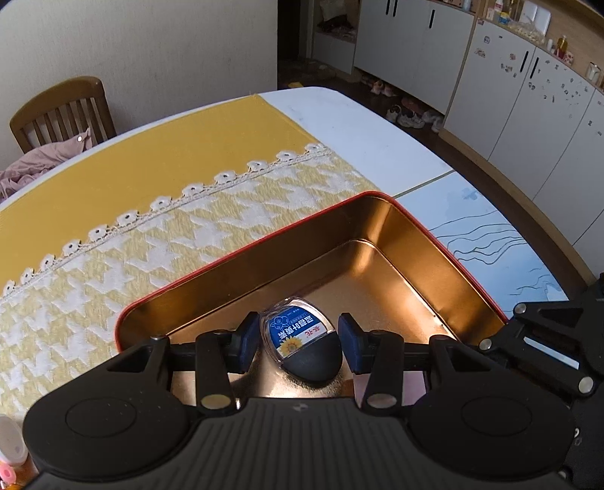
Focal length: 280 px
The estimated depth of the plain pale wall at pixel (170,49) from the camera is 28.9 in.
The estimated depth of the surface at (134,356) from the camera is 3.1 in.
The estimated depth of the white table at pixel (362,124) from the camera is 13.9 in.
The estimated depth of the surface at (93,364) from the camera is 6.2 in.
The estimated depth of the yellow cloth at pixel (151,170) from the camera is 11.0 in.
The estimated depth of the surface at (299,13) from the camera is 82.2 in.
